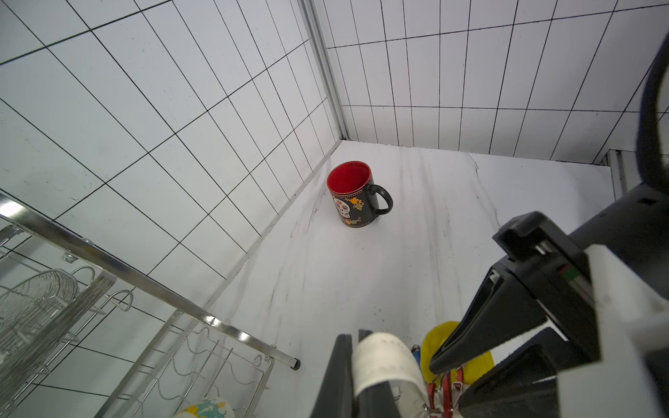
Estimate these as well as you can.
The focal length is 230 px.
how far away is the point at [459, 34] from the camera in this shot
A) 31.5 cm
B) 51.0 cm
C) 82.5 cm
B)
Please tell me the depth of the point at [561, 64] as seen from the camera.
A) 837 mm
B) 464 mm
B)
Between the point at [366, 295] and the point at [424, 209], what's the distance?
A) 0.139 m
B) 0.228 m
B)
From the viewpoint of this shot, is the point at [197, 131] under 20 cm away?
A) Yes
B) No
B)
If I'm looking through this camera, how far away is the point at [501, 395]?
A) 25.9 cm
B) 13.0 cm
B)
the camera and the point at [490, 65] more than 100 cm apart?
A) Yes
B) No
B)
